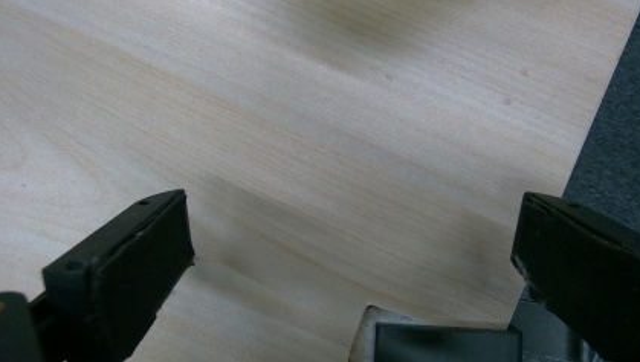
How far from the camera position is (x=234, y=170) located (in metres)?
0.113

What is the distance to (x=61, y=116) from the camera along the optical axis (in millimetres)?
114

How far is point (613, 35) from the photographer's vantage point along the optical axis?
11.2cm

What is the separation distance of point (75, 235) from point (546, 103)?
166 millimetres

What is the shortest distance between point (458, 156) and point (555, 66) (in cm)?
4.5

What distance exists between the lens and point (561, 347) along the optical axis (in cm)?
9.4

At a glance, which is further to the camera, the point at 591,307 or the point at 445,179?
the point at 445,179

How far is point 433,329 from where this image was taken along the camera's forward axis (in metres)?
0.106

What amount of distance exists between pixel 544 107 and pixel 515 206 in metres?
0.035

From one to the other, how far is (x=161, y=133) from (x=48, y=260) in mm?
58

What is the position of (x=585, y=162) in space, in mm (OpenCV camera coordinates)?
(617, -43, 765)

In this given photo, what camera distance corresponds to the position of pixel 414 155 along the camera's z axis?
11.2 centimetres

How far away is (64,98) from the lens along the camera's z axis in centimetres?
11.4

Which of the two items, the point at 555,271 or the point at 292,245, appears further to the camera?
the point at 292,245

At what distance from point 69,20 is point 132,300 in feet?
0.352

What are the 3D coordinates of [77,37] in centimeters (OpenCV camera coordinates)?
(-8.5, -5.0, 11.5)

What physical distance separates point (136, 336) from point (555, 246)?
0.299 ft

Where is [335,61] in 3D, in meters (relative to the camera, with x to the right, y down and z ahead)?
(0.005, -0.041, 0.113)

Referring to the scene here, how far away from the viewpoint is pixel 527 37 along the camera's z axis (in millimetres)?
113

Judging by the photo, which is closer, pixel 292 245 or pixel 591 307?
pixel 591 307

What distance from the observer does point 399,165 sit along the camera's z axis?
11.2 centimetres
